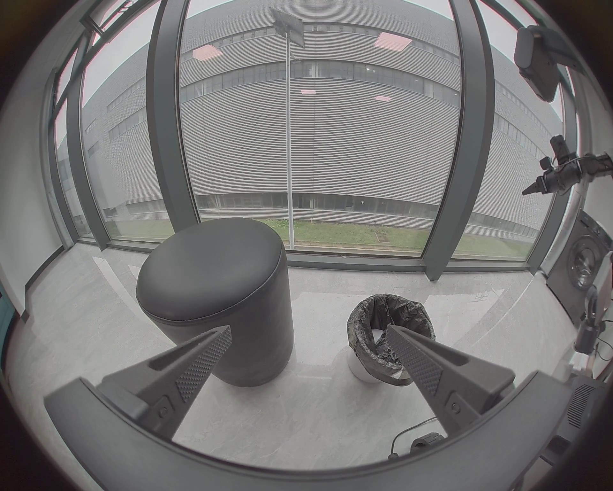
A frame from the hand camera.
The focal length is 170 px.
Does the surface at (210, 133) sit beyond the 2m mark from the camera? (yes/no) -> No.
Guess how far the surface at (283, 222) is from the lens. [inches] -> 34.9in.
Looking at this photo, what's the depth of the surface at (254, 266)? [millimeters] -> 263mm.
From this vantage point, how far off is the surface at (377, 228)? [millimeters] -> 863mm.
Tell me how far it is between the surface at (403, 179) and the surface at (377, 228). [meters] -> 0.289m.
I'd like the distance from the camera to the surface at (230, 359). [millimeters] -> 262mm.
